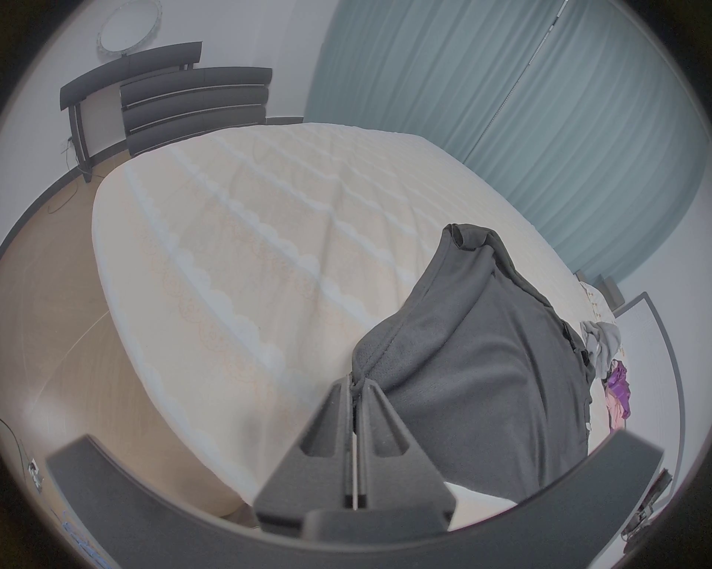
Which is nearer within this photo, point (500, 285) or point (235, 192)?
point (235, 192)

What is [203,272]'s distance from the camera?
0.13 m

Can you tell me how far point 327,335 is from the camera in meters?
0.14

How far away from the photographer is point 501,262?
0.871 ft

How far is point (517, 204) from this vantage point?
110.0 cm

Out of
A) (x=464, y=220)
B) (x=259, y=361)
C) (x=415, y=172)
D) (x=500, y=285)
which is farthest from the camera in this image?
(x=415, y=172)

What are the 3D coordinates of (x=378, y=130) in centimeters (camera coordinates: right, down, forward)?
(9.6, -62.4, 64.9)

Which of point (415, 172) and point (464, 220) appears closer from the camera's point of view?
point (464, 220)

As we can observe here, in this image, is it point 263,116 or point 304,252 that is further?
point 263,116

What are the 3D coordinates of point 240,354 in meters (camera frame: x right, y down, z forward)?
(-0.078, 0.048, 0.114)

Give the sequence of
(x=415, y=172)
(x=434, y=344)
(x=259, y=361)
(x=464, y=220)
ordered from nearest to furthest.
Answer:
(x=259, y=361), (x=434, y=344), (x=464, y=220), (x=415, y=172)

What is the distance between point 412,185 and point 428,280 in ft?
0.85

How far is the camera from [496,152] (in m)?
0.99

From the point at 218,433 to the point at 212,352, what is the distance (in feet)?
0.18

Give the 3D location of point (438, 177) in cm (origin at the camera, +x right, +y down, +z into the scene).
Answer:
(24.3, -31.2, 49.2)

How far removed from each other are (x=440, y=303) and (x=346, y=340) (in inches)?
3.84

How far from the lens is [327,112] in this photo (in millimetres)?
1466

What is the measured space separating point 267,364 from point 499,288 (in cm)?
29.7

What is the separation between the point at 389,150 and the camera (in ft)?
1.58

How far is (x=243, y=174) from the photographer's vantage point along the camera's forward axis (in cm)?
21.0

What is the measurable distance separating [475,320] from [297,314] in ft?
0.59

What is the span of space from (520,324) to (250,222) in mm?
340

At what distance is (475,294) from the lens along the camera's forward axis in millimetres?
199
